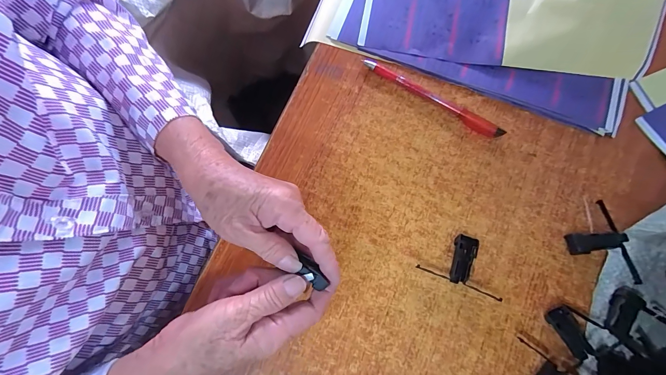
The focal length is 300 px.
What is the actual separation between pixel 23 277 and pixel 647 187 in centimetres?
54.4

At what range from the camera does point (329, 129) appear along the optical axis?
34.4 centimetres

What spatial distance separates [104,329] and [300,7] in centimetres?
58.4

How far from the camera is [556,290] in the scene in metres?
0.307

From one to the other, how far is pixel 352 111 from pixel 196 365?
27.8 centimetres

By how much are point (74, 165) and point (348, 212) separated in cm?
23.4

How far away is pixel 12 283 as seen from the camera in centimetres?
17.7

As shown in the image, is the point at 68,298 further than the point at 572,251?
No

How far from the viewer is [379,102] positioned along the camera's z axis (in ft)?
1.146

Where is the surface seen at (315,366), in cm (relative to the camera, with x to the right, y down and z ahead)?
(-1.7, 17.4, 29.4)

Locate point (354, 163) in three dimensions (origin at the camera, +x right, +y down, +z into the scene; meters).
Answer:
(0.023, -0.026, 0.336)

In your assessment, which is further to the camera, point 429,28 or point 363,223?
point 429,28

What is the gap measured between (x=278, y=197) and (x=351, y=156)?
0.438ft

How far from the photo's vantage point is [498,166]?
1.094ft

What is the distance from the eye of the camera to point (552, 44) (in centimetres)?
33.3

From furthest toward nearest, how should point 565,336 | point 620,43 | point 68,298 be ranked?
point 620,43
point 565,336
point 68,298

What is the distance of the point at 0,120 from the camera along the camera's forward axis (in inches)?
6.70

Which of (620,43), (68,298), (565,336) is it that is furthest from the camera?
(620,43)

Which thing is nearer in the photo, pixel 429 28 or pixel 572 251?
pixel 572 251

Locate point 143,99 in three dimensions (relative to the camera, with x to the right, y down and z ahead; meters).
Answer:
(-0.153, -0.071, 0.244)

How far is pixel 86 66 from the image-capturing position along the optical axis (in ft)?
0.816

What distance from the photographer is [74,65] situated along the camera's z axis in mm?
251

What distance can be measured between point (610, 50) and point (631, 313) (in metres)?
0.272
